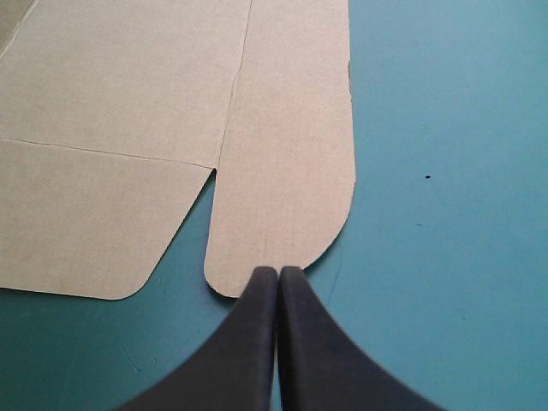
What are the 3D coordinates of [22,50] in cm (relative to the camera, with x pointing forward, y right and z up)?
(29.9, -17.6, 9.4)

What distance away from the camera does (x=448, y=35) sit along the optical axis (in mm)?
344

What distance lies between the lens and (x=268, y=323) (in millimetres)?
88

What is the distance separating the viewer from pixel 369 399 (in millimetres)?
62

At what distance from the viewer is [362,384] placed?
2.61 inches

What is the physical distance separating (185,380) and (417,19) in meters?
0.36

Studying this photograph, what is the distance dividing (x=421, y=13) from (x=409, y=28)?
2.8 centimetres

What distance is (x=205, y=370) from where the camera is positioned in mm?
70

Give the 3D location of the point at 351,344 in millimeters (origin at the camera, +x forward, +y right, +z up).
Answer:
(81, 15, -30)

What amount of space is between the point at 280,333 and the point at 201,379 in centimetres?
3.4

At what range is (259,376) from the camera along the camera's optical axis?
0.07m

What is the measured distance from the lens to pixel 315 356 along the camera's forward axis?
7.5cm

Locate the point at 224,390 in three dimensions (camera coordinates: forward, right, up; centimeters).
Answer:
(6.4, -0.7, -3.0)

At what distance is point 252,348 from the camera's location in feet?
0.26

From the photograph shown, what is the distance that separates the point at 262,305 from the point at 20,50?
0.969 ft

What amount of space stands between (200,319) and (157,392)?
156mm

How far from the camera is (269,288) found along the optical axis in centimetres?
10.3
